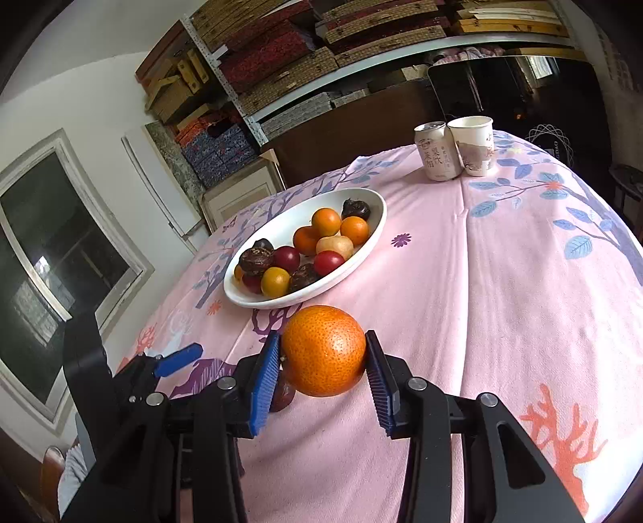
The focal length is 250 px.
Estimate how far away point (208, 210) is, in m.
1.465
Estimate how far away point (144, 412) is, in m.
0.055
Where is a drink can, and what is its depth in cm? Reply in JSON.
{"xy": [434, 138], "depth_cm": 30.4}
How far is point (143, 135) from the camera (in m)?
1.092
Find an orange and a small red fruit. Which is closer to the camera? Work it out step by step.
Orange: at (322, 340), depth: about 10.4 cm
Small red fruit: at (326, 260), depth: about 25.1 cm
Compare the depths: 10.4 < 25.1
Closer: orange
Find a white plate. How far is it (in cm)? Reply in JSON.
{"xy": [280, 229], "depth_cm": 44.4}
